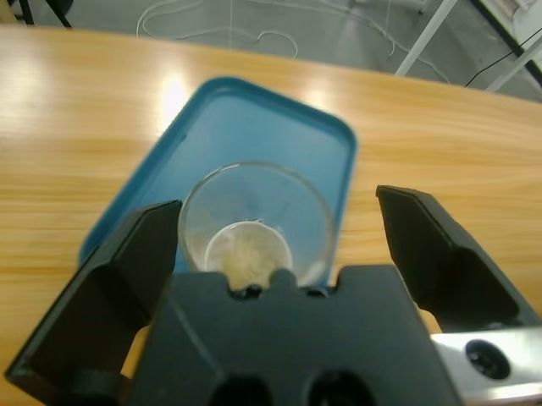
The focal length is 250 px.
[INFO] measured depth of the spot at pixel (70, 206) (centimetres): 18.7
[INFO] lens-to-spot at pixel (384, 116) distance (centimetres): 30.6
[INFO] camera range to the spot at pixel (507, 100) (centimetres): 38.5
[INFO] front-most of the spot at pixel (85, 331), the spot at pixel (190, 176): spot at pixel (85, 331)
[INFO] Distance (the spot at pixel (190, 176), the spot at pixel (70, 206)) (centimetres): 8.9
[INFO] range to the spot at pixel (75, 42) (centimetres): 25.7
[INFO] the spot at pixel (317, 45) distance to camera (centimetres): 168.1
